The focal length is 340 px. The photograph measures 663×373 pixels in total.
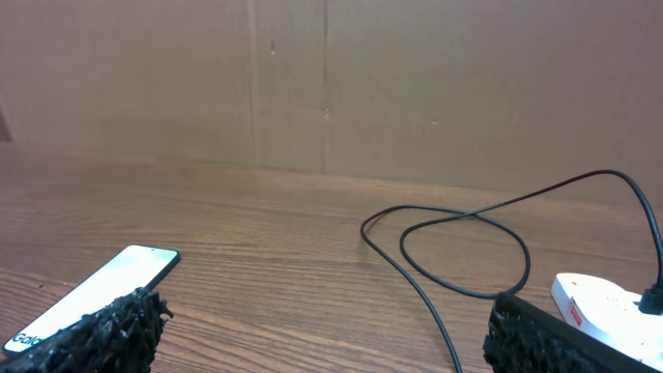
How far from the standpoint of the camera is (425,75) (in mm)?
546

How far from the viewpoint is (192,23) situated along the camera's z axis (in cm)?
61.2

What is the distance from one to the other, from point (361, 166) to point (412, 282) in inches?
12.52

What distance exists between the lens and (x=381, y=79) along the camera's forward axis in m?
0.566

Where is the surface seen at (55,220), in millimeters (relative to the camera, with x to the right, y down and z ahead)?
(-408, 53, 497)

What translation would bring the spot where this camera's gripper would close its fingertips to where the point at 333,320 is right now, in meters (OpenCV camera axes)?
(0.004, 0.097, 0.230)

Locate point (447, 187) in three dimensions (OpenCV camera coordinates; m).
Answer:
(0.211, 0.004, 0.600)

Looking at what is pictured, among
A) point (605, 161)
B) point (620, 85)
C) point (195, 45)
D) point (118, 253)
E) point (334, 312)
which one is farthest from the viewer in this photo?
point (195, 45)

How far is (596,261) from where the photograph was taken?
15.97 inches

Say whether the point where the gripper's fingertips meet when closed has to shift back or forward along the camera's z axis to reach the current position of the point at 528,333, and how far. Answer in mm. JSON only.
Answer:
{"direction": "back", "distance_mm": 17}

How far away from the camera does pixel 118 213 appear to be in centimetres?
51.3

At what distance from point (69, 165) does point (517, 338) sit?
0.858 metres

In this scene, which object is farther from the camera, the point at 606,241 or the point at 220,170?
the point at 220,170

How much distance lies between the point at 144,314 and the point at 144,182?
0.607 m

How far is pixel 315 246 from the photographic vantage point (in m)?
0.438

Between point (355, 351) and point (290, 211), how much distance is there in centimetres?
26.2

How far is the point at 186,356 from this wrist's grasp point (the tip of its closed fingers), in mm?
256

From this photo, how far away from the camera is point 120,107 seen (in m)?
0.719

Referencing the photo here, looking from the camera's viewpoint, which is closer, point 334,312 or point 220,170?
point 334,312

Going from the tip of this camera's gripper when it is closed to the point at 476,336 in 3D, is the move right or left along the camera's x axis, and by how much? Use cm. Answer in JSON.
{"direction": "right", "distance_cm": 13.6}

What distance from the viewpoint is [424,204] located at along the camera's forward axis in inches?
21.19

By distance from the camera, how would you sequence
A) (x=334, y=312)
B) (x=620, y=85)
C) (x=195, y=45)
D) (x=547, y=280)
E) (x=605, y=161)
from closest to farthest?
(x=334, y=312) < (x=547, y=280) < (x=620, y=85) < (x=605, y=161) < (x=195, y=45)

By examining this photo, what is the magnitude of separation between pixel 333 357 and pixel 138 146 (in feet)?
2.197

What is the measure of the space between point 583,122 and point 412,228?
320 mm

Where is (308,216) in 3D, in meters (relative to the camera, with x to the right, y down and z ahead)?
(-0.031, 0.047, 0.508)

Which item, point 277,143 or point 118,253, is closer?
point 118,253

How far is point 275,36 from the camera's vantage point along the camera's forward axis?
0.584m
